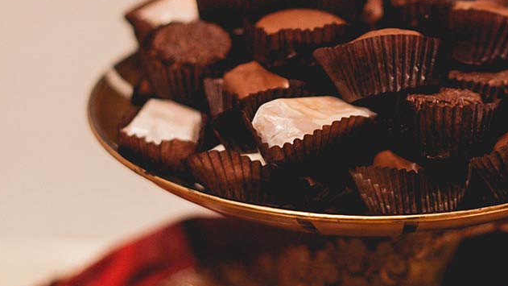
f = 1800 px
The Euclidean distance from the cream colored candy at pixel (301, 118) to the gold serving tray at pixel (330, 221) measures 3.6 cm.
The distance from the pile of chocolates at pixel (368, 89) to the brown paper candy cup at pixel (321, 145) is 2.8 cm.
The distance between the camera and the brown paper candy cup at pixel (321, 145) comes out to 58.6 cm.
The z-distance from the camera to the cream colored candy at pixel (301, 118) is 58.7 cm.
